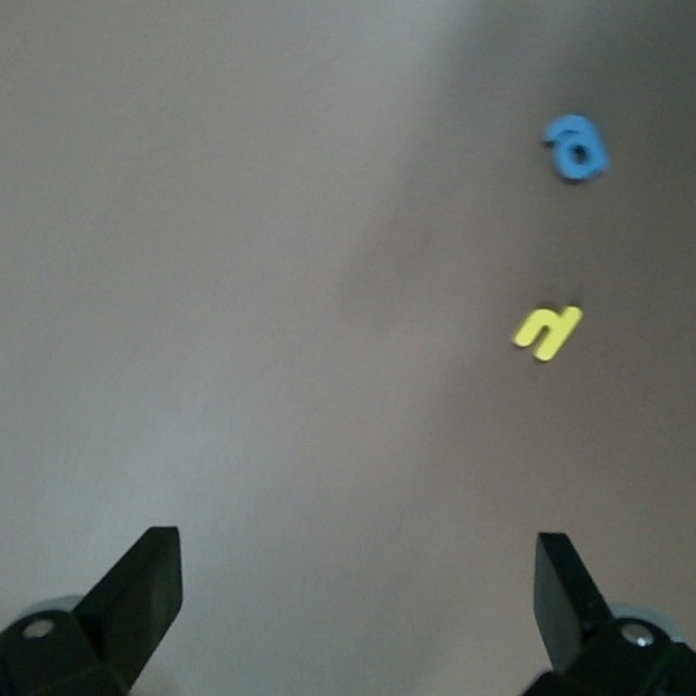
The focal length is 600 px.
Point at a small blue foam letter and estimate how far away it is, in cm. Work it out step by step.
Pixel: (577, 149)
Edge pixels: (562, 117), (589, 178)
Span in the image = sqrt((589 - 562)^2 + (178 - 117)^2) = 67 px
Real span: about 3.5 cm
Distance from the camera = focal length * real span / span in the image = 600 * 3.5 / 67 = 31.3 cm
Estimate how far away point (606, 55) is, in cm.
31.7
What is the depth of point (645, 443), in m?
0.346
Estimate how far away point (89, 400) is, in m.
0.328
